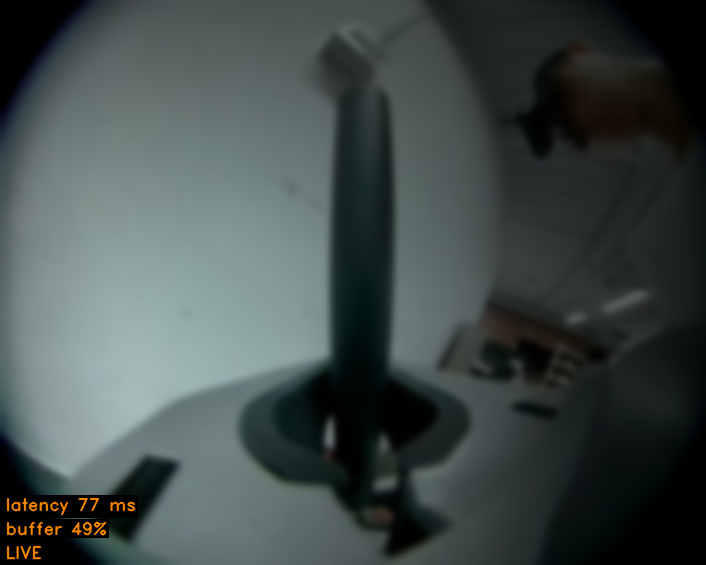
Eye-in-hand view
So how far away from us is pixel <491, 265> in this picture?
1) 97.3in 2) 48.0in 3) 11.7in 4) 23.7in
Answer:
2
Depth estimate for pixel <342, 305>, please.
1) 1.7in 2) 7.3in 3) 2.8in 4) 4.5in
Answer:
3
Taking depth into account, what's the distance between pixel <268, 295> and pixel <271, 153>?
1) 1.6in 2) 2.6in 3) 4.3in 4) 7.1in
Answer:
4
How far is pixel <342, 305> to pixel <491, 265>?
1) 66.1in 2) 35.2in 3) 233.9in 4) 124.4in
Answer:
1
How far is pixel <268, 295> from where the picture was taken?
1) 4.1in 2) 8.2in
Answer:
2
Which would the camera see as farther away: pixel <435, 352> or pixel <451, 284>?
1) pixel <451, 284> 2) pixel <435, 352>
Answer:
2
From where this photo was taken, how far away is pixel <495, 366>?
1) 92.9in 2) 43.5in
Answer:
1
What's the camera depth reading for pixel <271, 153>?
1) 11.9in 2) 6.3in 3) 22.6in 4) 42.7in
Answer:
2
